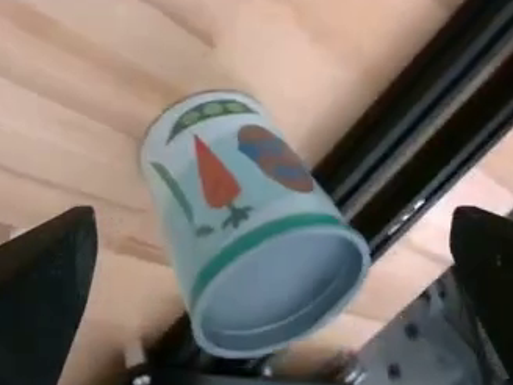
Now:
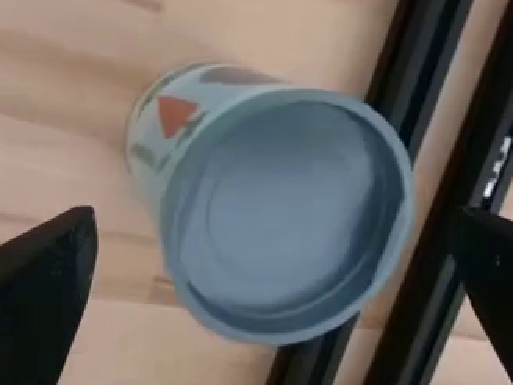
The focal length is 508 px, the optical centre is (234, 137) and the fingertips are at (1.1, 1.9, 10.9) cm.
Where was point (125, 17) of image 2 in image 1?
[182, 44]
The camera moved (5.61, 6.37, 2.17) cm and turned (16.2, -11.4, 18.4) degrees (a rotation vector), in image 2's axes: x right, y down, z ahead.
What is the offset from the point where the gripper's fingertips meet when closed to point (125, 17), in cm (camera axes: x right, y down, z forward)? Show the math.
Match in image 1: (182, 44)
Lens distortion: small
Without the rotation = (182, 44) rotated by (-16.2, 11.4, -18.4) degrees = (279, 192)
Parallax in y = 192 - 17 = 175 px
Pixels from centre = 192 - 137 = 55 px
Depth = (focal length × move down - pixels from centre × move ahead) / parallax = (508 × 6.37 - 55 × 2.17) / 175 = (3235.96 - 119.35) / 175 = 3116.61 / 175 = 17.8 cm
Right of the camera = (x - centre x) × depth / focal length = (125 - 234) × 17.8 / 508 = -3.8 cm
Down from the camera = (y - centre y) × depth / focal length = (17 - 137) × 17.8 / 508 = -4.2 cm
From the fingertips = (right, down, depth) - fingertips = (-3.8, -4.2, 17.8) - (1.1, 1.9, 10.9) = (-4.9, -6.1, 6.9) cm
If I closed now, would that point be between the fingertips? no
